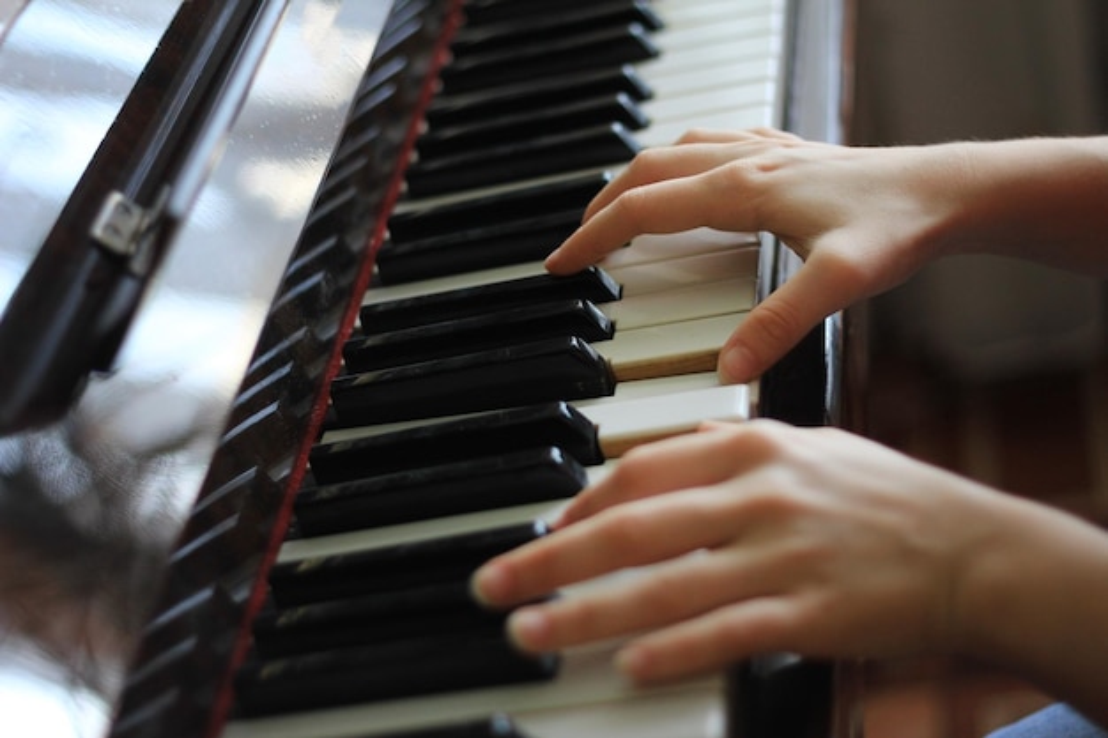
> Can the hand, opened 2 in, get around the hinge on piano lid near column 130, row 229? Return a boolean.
True
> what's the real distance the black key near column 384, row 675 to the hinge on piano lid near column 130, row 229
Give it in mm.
Looks like 166 mm.
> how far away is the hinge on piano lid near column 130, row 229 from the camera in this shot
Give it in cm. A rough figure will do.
About 62 cm from the camera.
